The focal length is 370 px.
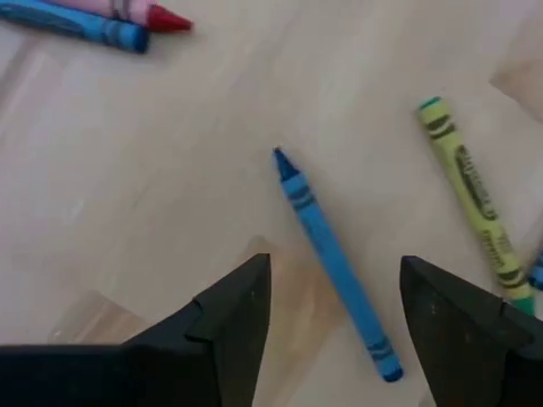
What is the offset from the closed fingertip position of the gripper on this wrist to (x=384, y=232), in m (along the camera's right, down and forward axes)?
(0.021, -0.010, 0.023)

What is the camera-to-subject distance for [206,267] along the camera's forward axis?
134 millimetres

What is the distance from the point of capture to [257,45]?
131mm

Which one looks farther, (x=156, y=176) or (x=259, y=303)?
(x=156, y=176)

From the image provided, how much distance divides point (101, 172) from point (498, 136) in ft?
0.473

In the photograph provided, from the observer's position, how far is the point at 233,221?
13.3 cm

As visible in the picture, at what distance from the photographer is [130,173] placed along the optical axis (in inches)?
5.26

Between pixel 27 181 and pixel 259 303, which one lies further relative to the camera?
pixel 27 181

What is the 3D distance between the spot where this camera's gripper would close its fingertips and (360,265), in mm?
27

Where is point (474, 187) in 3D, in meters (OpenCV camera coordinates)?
(0.072, -0.006, 0.124)

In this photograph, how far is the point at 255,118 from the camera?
132 millimetres

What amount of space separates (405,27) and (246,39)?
0.058 metres

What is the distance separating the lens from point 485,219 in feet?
0.405

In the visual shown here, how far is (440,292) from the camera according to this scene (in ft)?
0.254

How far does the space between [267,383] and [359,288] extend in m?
0.049

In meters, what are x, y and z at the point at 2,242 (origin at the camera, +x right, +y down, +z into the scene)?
(-0.094, 0.014, 0.136)

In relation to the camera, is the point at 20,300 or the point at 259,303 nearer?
the point at 259,303

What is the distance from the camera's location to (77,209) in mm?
135

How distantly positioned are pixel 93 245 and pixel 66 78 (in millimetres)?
59

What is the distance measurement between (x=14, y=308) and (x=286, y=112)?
11.9 centimetres

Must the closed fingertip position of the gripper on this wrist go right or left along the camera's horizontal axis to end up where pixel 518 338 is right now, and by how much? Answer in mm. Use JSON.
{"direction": "right", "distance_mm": 21}

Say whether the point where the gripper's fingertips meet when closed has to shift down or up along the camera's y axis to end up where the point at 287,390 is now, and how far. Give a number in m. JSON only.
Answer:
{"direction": "down", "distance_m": 0.049}

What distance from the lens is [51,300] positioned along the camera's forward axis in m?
0.136

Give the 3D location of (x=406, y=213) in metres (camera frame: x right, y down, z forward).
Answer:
(0.050, 0.004, 0.130)

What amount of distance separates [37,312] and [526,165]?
0.608 feet
